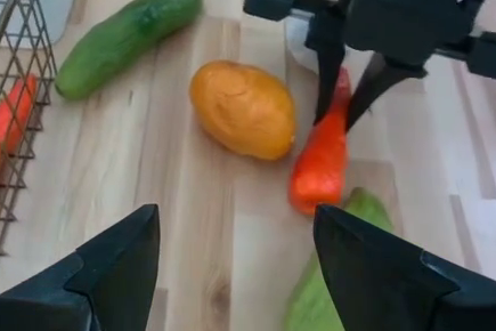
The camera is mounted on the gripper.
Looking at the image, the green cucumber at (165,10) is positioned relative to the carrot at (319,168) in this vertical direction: up.
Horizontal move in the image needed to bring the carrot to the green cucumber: left.
